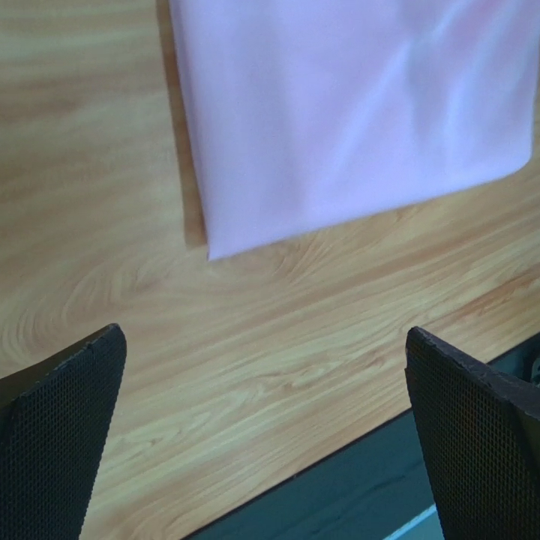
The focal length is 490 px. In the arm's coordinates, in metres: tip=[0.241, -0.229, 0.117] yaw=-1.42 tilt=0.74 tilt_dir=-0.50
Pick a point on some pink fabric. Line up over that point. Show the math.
Pink fabric: at (361, 98)
Going straight down, the gripper lands at: (162, 254)
Error right in the image ≈ 0.104 m
Error up in the image ≈ 0.074 m
Image right, in the arm's axes = (cos(yaw), sin(yaw)) = (cos(-1.42), sin(-1.42)) = (0.150, -0.989)
Image up, in the arm's axes = (-sin(yaw), cos(yaw)) = (0.989, 0.150)
Move = error right * image right + error up * image up = 0.104 * (0.150, -0.989) + 0.074 * (0.989, 0.150) = (0.089, -0.092) m
New position = tip + move = (0.241, -0.229) + (0.089, -0.092) = (0.330, -0.321) m
Distance to move = sqrt(0.089^2 + (-0.092)^2) = 0.128 m
Lined up already (within 0.02 m)? 0.128 >= 0.02, so no
